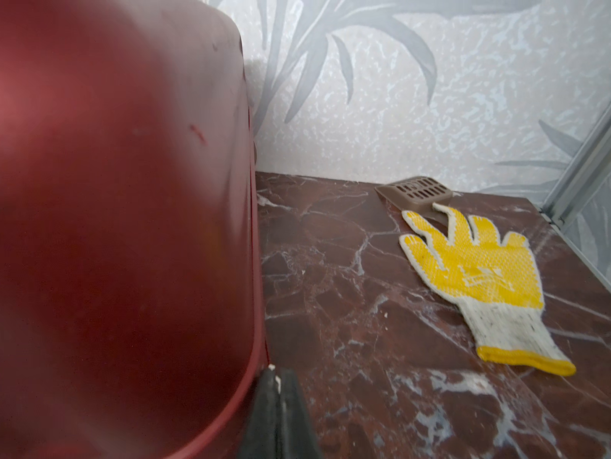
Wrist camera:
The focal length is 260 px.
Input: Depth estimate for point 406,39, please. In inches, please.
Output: approx. 15.9 in
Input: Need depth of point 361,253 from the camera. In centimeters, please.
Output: approx. 36.0 cm
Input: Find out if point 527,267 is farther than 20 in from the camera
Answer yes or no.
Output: no
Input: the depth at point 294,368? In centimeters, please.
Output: approx. 23.7 cm
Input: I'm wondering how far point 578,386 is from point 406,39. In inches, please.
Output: approx. 16.8 in
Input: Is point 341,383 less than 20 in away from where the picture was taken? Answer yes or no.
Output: yes
